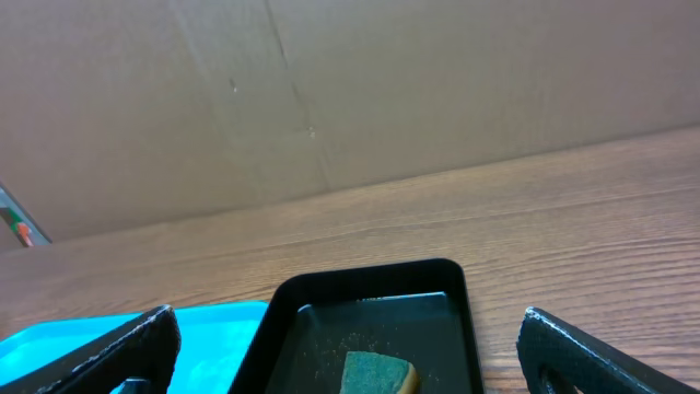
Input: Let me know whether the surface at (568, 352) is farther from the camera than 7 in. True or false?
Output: false
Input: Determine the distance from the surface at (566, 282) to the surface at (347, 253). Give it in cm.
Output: 24.7 cm
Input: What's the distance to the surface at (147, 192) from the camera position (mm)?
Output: 741 mm
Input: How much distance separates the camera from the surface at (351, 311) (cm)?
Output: 36.3 cm
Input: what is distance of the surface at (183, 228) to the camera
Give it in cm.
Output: 71.0 cm
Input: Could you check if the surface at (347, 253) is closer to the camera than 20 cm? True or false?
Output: false
